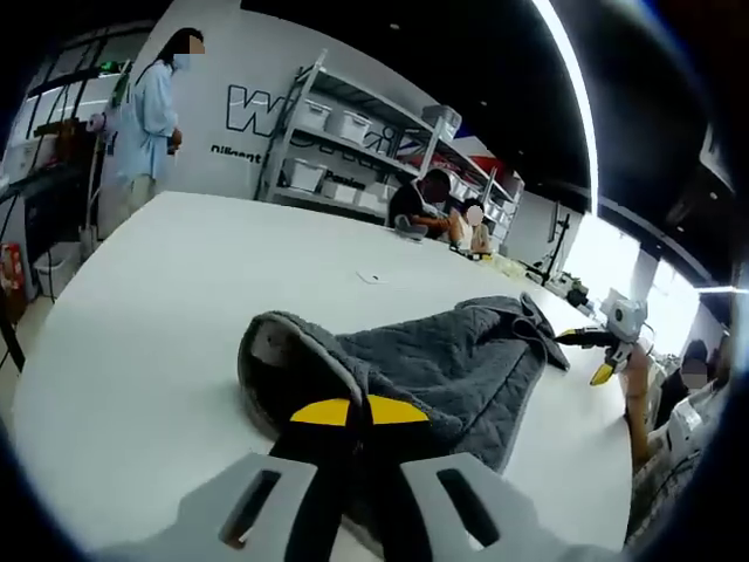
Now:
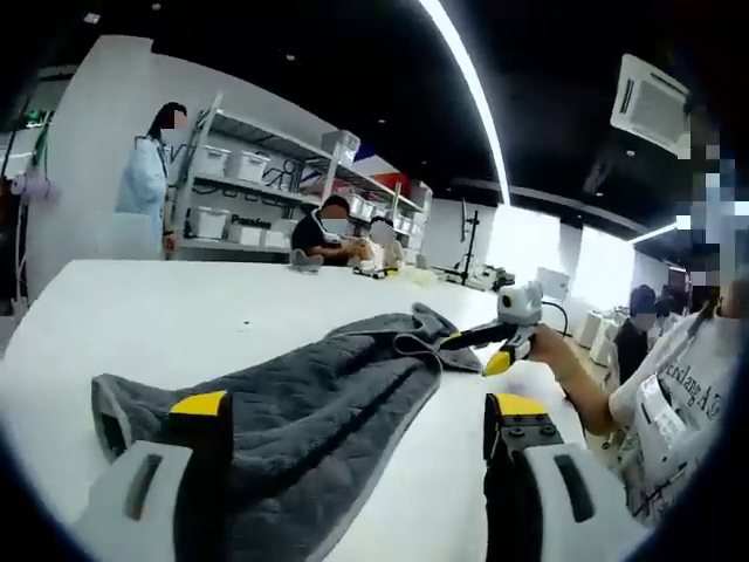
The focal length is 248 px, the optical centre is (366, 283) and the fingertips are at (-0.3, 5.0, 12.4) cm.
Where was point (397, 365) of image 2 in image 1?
[517, 346]
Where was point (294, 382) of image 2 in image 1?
[449, 343]
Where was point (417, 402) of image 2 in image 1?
[531, 382]
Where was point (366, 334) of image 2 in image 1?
[496, 311]
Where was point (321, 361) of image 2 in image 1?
[470, 328]
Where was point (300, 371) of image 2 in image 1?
[453, 333]
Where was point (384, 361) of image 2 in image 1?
[504, 339]
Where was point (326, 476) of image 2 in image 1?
[482, 433]
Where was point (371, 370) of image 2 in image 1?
[496, 345]
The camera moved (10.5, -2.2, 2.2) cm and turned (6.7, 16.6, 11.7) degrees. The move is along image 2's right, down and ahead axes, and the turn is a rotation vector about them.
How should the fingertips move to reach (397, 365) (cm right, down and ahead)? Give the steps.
In image 1: (517, 346)
Lens distortion: too large to triangulate
Estimated depth ~ 33.9 cm
Right of the camera ~ 4.4 cm
Down from the camera ~ 11.7 cm
Offset = (right, down, depth) - fingertips = (4.4, 11.7, 33.9) - (-0.3, 5.0, 12.4) = (4.7, 6.7, 21.5) cm
Between the fingers? no
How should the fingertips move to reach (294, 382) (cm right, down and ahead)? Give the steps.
In image 1: (449, 343)
Lens distortion: too large to triangulate
Estimated depth ~ 23.5 cm
Right of the camera ~ -7.5 cm
Down from the camera ~ 10.2 cm
Offset = (right, down, depth) - fingertips = (-7.5, 10.2, 23.5) - (-0.3, 5.0, 12.4) = (-7.2, 5.2, 11.1) cm
Between the fingers? no
